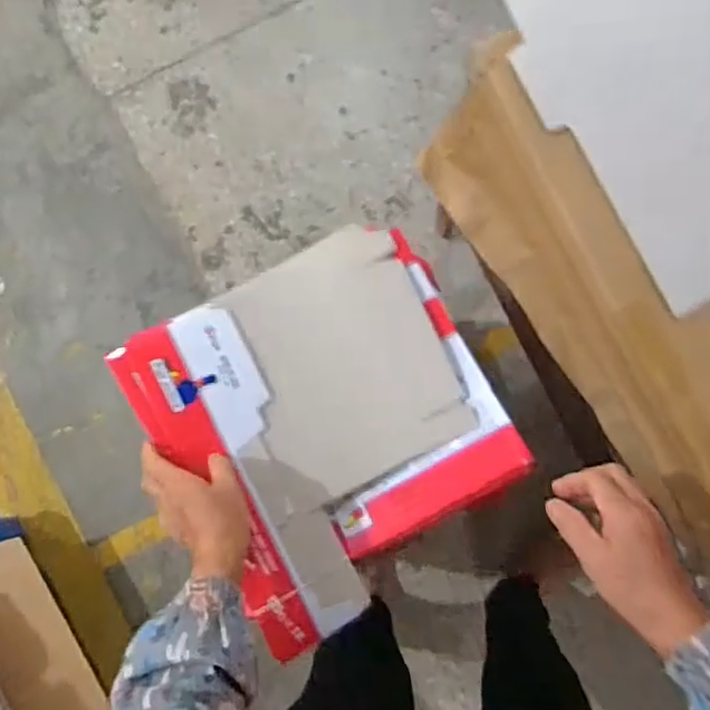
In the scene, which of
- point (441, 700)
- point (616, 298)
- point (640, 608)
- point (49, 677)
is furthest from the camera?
point (441, 700)

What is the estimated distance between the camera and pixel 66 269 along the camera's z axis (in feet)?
4.327

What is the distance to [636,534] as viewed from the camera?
463 millimetres

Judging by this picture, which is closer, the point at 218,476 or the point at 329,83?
the point at 218,476

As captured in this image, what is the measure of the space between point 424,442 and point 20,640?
33.69 inches

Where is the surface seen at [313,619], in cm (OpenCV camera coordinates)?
(-4.1, 26.0, 65.1)

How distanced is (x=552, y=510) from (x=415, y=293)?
278 millimetres

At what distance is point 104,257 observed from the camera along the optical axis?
52.28 inches

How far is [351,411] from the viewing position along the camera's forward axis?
699 mm

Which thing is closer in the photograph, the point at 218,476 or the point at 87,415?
the point at 218,476

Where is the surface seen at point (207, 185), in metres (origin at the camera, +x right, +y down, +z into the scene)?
(-0.298, -0.341, 1.328)

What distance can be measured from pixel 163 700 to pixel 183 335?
32.6 centimetres

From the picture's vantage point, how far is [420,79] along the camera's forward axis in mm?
1343

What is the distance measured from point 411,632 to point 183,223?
35.78 inches

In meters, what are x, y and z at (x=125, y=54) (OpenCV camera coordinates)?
(-0.474, -0.622, 1.364)

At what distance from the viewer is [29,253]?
131.6 cm

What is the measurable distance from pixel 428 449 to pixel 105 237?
913mm

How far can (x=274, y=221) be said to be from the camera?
132.2 cm

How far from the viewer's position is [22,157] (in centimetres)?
131.8

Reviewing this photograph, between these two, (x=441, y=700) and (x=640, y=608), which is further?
(x=441, y=700)

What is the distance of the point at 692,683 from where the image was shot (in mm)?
424

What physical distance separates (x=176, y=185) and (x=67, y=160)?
219 millimetres

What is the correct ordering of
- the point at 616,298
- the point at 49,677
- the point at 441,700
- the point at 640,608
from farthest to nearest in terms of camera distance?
the point at 441,700 → the point at 49,677 → the point at 616,298 → the point at 640,608
